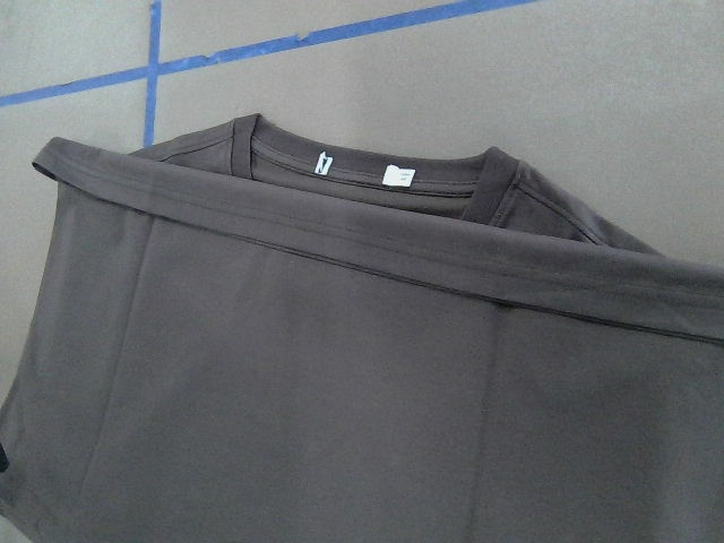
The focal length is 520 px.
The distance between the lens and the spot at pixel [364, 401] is 12.8 in.
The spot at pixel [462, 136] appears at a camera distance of 12.8 in.
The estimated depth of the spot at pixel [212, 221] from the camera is 14.8 in.
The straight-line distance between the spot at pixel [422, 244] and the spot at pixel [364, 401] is 4.1 in.
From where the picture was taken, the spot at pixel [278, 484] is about 13.3 in away.
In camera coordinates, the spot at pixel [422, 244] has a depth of 12.6 in.
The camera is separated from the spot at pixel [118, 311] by 15.7 in.
